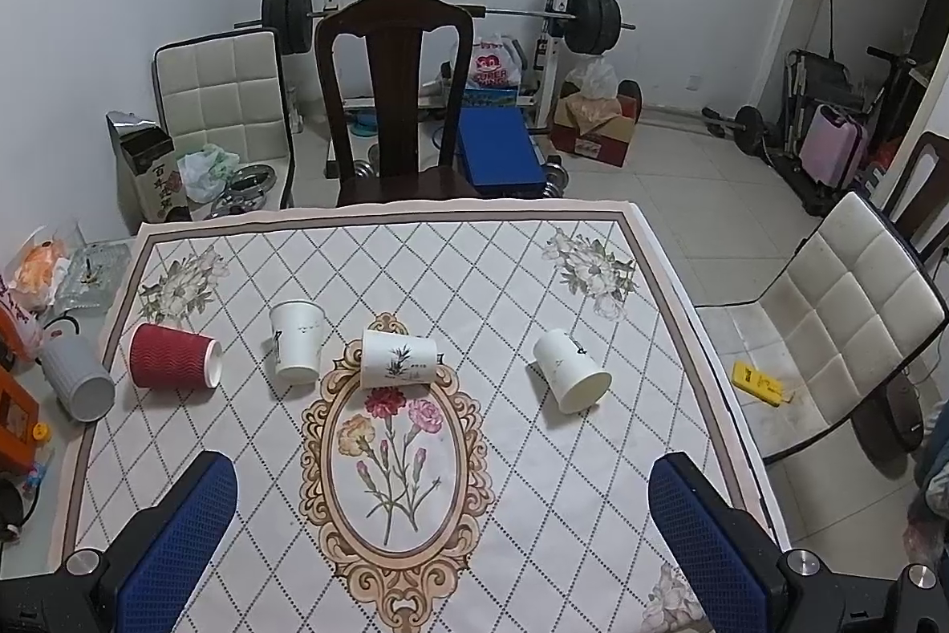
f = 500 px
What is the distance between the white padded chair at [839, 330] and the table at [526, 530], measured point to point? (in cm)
90.6 cm

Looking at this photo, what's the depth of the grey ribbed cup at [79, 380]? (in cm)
48.7 cm

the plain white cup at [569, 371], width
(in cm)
6.1 cm

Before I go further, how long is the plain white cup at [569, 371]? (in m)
0.105 m

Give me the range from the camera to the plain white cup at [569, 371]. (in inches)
21.7 in

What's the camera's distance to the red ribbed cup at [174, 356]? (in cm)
53.1 cm

